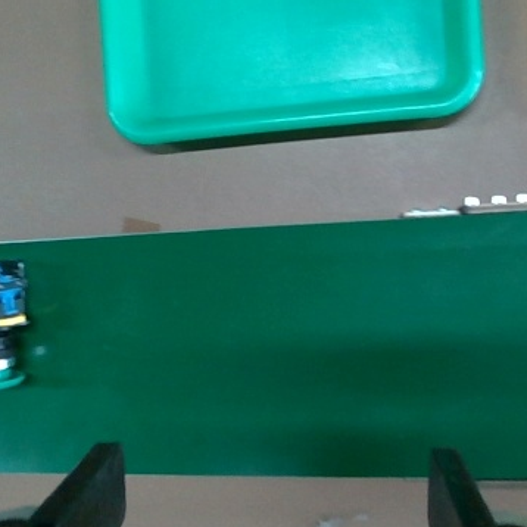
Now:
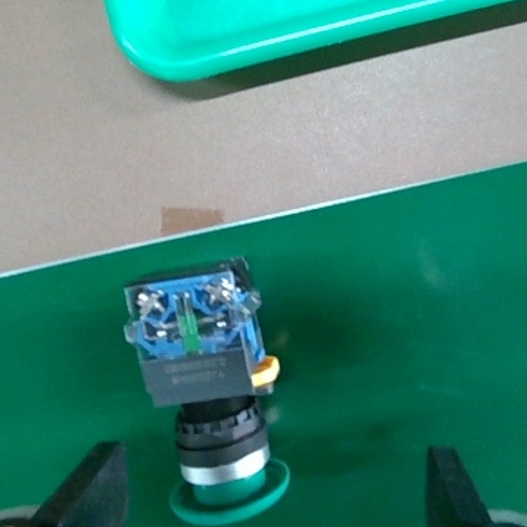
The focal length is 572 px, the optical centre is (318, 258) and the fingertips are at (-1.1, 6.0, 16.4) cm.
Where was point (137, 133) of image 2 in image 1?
[117, 169]
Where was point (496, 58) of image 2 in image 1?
[339, 154]
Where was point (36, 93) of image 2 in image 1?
[62, 135]
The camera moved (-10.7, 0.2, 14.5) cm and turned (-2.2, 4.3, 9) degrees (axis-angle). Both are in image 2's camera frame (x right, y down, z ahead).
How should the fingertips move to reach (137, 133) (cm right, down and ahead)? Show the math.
Match in image 1: (117, 169)
Lens distortion: small
With the camera's turn undone = (117, 169) rotated by (2.2, -4.3, -9) degrees = (52, 181)
Parallax in x = 52 − 137 = -85 px
Pixels from centre = 52 − 318 = -266 px
Depth = (focal length × move right − pixels from centre × move ahead) ÷ parallax = (572 × (-10.7) − (-266) × 14.5) ÷ (-85) = (-6120.4 − (-3857)) ÷ (-85) = -2263.4 ÷ (-85) = 26.6 cm
Right of the camera = (x − centre x) × depth ÷ focal length = (137 − 318) × 26.6 ÷ 572 = -8.4 cm
Down from the camera = (y − centre y) × depth ÷ focal length = (133 − 258) × 26.6 ÷ 572 = -5.8 cm
From the fingertips = (right, down, depth) − fingertips = (-8.4, -5.8, 26.6) − (-1.1, 6.0, 16.4) = (-7.3, -11.8, 10.2) cm
Between the fingers? no
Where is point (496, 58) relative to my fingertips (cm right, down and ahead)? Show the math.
Match in image 1: (339, 154)
Lens distortion: small
With the camera's turn undone = (339, 154) rotated by (2.2, -4.3, -9) degrees = (278, 132)
Parallax in x = 278 − 496 = -218 px
Pixels from centre = 278 − 318 = -40 px
Depth = (focal length × move right − pixels from centre × move ahead) ÷ parallax = (572 × (-10.7) − (-40) × 14.5) ÷ (-218) = (-6120.4 − (-580)) ÷ (-218) = -5540.4 ÷ (-218) = 25.4 cm
Right of the camera ≈ 8.0 cm
Down from the camera ≈ -9.0 cm
From the fingertips = (right, down, depth) − fingertips = (8.0, -9.0, 25.4) − (-1.1, 6.0, 16.4) = (9.1, -15.0, 9.0) cm
Between the fingers? no
